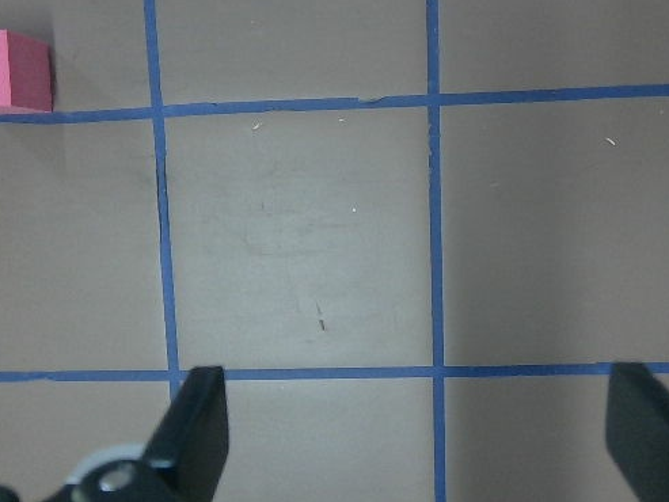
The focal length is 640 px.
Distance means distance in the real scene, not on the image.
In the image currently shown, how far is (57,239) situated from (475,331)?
380mm

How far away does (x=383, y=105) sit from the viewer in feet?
1.741

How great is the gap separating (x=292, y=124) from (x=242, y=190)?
0.238 ft

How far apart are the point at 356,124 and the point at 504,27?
5.75 inches

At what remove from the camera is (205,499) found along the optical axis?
0.129 meters

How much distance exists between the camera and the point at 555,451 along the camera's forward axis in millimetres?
561

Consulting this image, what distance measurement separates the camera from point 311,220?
553mm

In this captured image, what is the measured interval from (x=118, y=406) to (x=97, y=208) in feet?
0.598

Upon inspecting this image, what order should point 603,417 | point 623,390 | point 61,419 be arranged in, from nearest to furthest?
point 623,390, point 603,417, point 61,419

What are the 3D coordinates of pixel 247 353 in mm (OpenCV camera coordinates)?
(-77, 91, 578)

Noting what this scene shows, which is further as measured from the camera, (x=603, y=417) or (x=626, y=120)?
(x=603, y=417)

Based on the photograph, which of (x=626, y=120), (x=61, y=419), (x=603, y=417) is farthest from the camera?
(x=61, y=419)

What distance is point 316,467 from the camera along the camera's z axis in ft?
1.928

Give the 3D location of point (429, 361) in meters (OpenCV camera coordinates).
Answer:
(0.084, 0.097, 0.561)

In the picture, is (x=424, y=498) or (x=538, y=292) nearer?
(x=538, y=292)

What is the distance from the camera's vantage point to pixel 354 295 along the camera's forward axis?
559mm

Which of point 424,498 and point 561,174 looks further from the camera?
point 424,498

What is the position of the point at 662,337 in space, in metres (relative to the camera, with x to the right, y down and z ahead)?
(0.283, 0.075, 0.535)

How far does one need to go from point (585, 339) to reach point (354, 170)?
0.813ft

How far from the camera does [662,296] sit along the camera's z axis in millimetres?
530

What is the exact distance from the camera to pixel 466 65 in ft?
1.700

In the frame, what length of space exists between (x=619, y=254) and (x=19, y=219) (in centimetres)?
52.7

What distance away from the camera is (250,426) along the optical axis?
58.9 centimetres
